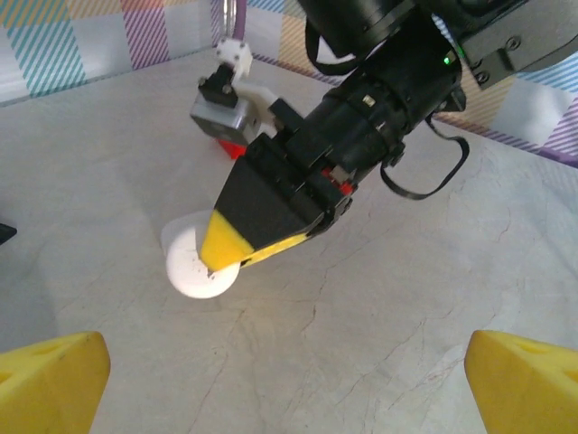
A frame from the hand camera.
(1) What distance is there between the point at (378, 74) and the point at (256, 404) in millimeters?
Solution: approx. 215mm
(2) What distance is the point at (405, 294) from the camera at in millimeters?
Solution: approx. 293mm
(3) i need the depth for the point at (122, 182)
In millimeters, please.
Solution: approx. 359mm
(4) How far is the point at (120, 203) to the point at (122, 182) in millimeters?
Solution: approx. 35mm
